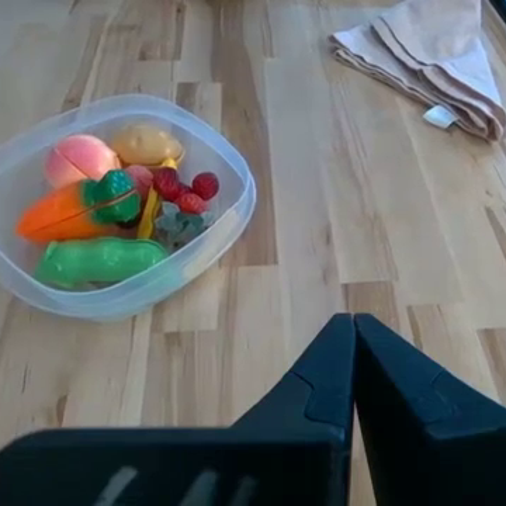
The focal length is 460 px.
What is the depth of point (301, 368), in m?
0.077
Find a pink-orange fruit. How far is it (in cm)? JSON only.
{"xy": [79, 159], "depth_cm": 31.3}
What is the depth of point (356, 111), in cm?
44.7
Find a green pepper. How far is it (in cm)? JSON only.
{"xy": [97, 260], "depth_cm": 29.3}
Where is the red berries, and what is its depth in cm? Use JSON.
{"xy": [174, 186], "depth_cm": 31.9}
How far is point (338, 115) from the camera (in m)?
0.440
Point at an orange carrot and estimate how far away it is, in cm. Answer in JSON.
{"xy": [66, 212], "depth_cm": 29.2}
